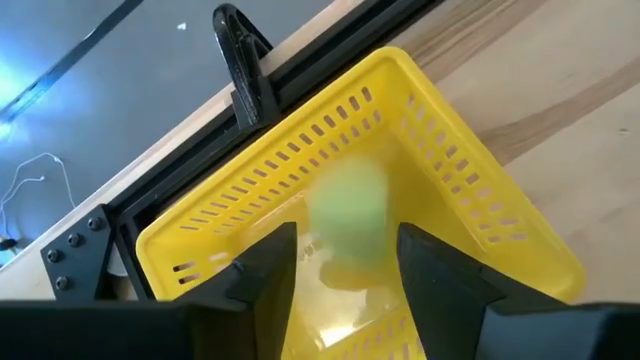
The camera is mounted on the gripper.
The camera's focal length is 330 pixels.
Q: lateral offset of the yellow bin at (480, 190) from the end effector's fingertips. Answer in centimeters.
Right 5.5 cm.
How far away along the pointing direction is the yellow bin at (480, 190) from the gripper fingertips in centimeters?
Approx. 2.8 cm.
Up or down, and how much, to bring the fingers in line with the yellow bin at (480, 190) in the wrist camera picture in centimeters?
Up 0.7 cm.
